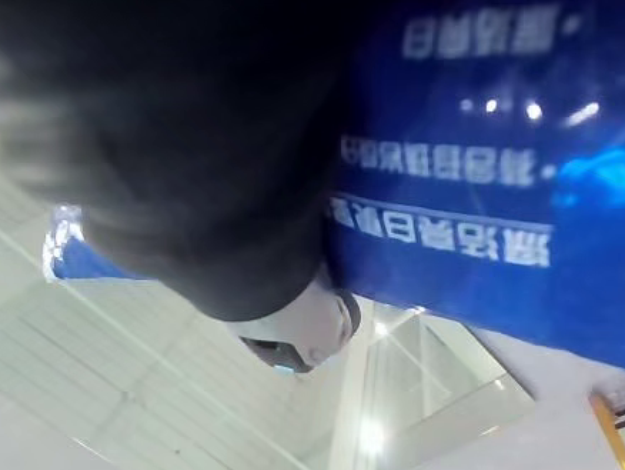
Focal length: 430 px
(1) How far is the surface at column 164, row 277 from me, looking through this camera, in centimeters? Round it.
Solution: 7 centimeters.
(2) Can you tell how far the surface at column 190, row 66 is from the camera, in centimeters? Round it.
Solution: 4 centimeters.
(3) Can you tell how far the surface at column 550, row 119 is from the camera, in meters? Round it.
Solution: 0.05 meters.
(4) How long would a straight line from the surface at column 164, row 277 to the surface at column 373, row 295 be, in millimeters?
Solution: 39 millimeters.
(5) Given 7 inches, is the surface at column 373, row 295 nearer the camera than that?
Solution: Yes.
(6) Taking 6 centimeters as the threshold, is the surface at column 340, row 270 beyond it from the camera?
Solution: Yes.
